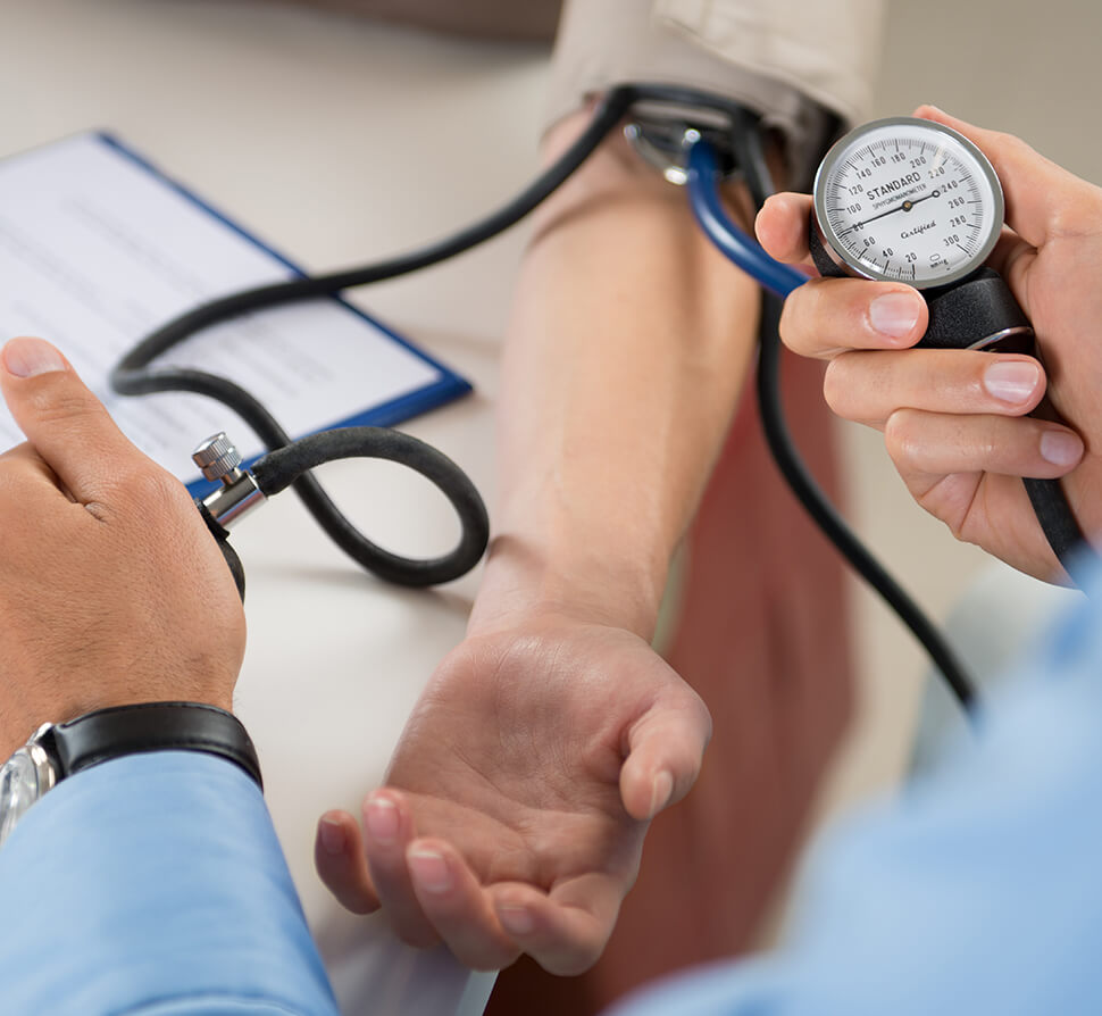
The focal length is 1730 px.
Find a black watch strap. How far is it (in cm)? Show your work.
Location: (152, 734)
Opposite edges: (50, 734), (248, 734)
Span in pixels = 248 − 50 = 198 px
Real span ≈ 5.6 cm
Depth = focal length × real span ÷ span in pixels = 1730 × 5.6 ÷ 198 = 48.9 cm
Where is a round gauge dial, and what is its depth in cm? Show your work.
Location: (908, 203)
Opposite edges: (815, 183), (1001, 222)
Span in pixels = √((1001 − 815)² + (222 − 183)²) = 190 px
Real span ≈ 6.0 cm
Depth = focal length × real span ÷ span in pixels = 1730 × 6.0 ÷ 190 = 54.6 cm
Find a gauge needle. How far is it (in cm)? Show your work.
Location: (892, 211)
Opposite edges: (838, 233), (941, 192)
Span in pixels = √((941 − 838)² + (233 − 192)²) = 111 px
Real span ≈ 3.5 cm
Depth = focal length × real span ÷ span in pixels = 1730 × 3.5 ÷ 111 = 54.5 cm
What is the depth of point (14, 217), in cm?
74.9
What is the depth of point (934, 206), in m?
0.551
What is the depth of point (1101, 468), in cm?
56.0
